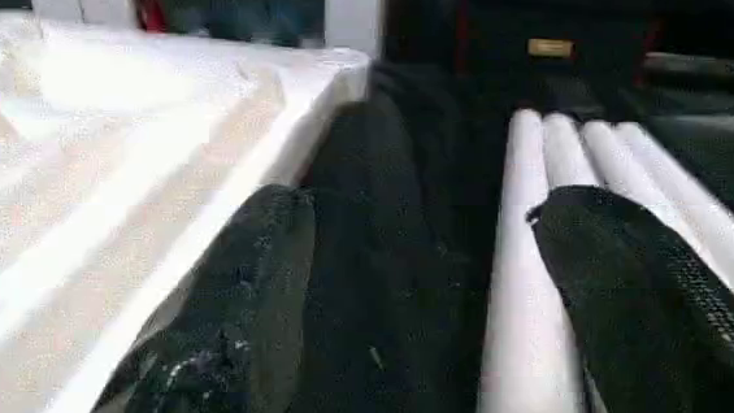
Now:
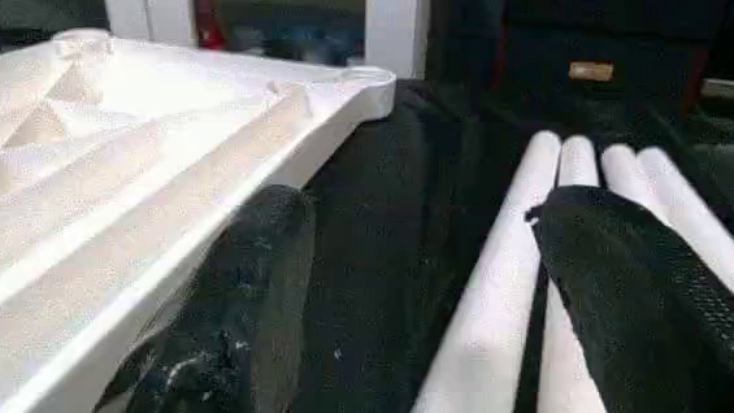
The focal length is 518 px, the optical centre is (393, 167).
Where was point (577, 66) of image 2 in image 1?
[539, 44]
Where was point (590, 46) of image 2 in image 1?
[550, 22]
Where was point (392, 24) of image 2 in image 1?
[354, 2]
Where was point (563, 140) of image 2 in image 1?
[543, 118]
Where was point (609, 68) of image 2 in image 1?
[569, 44]
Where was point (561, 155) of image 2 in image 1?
[545, 132]
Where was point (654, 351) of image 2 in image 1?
on the gripper
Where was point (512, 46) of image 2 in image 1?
[474, 23]
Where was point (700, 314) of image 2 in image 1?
on the gripper
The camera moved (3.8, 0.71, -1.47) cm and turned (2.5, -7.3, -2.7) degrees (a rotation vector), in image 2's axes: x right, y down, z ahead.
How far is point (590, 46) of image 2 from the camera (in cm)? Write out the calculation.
In image 1: (550, 22)
Lens distortion: small
Corrected for the turn = (550, 22) rotated by (-2.5, 7.3, 2.7) degrees = (630, 49)
Shift in x = 630 - 590 = 40 px
Pixels from centre = 630 - 393 = 237 px
Depth = (focal length · move right - pixels from centre · move ahead) / shift = (518 · 3.8 - 237 · (-1.47)) / 40 = (1968.4 - (-348.39)) / 40 = 2316.79 / 40 = 57.9 cm
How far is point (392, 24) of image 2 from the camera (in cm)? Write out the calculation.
In image 1: (354, 2)
Lens distortion: small
Corrected for the turn = (354, 2) rotated by (-2.5, 7.3, 2.7) degrees = (427, 27)
Shift in x = 427 - 392 = 35 px
Pixels from centre = 427 - 393 = 34 px
Depth = (focal length · move right - pixels from centre · move ahead) / shift = (518 · 3.8 - 34 · (-1.47)) / 35 = (1968.4 - (-49.98)) / 35 = 2018.38 / 35 = 57.7 cm
